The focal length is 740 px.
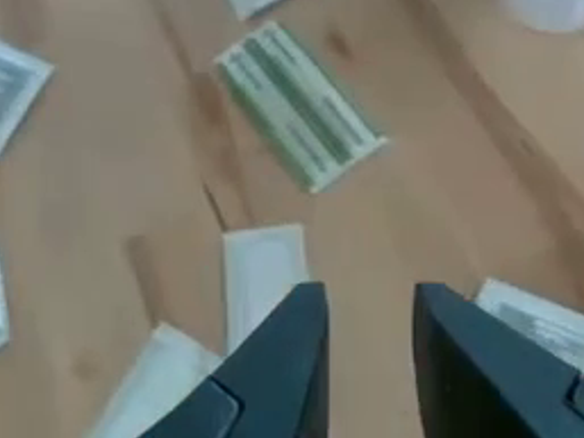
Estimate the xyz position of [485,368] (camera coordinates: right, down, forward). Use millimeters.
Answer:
(21, 16, 78)

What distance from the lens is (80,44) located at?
38.0cm

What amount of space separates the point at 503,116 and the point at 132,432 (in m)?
0.20

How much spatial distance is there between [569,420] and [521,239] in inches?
9.13

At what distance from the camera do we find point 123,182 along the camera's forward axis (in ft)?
1.13

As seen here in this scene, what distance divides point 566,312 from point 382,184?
89mm

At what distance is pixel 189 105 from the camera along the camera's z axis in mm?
350

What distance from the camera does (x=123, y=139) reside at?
1.158ft

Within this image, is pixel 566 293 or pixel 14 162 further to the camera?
pixel 14 162

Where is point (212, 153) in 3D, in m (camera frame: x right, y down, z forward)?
(-0.036, -0.030, 0.338)

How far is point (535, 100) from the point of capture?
307 millimetres

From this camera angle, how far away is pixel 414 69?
1.071 feet

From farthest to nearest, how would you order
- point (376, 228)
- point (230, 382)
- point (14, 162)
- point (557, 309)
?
1. point (14, 162)
2. point (376, 228)
3. point (557, 309)
4. point (230, 382)

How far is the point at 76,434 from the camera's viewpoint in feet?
1.02

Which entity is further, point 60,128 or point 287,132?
point 60,128

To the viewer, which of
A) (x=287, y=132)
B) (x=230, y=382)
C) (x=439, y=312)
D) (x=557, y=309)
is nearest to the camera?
(x=230, y=382)

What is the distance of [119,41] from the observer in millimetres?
374

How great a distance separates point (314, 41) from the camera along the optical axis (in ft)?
1.13

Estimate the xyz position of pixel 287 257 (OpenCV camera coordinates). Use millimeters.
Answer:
(-2, 16, 312)

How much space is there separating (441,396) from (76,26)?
344 mm

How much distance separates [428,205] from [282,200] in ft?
0.20

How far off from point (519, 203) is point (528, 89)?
0.170 feet
